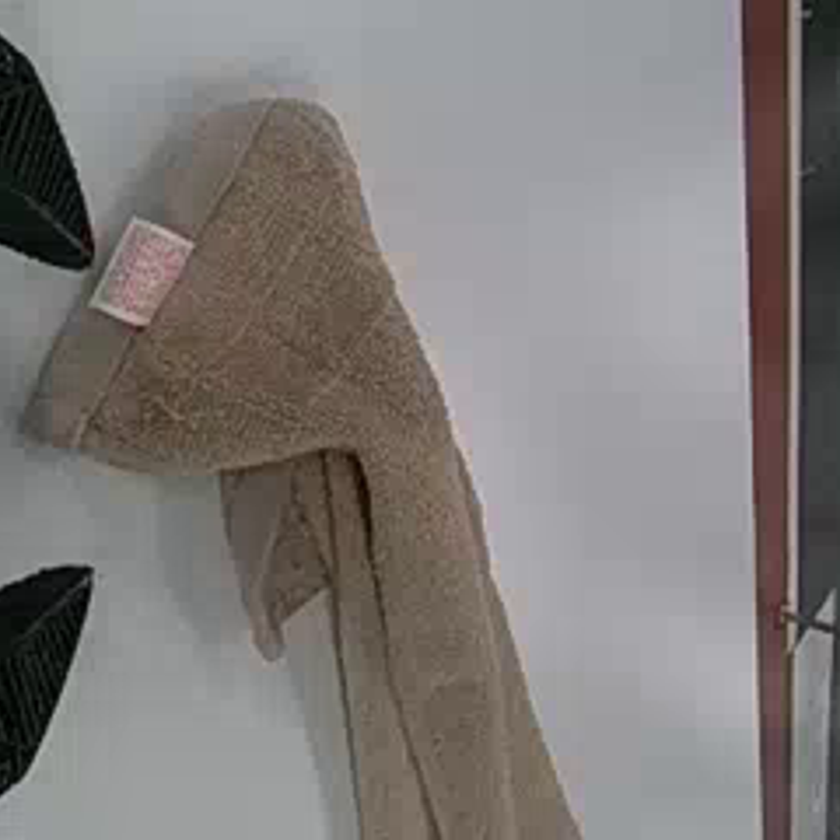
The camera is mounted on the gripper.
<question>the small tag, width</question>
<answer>1.7 cm</answer>
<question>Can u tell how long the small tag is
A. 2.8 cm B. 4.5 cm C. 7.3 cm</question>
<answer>A</answer>
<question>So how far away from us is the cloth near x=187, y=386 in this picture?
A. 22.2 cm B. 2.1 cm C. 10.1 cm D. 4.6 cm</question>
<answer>A</answer>
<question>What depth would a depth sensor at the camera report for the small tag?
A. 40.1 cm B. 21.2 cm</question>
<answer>B</answer>
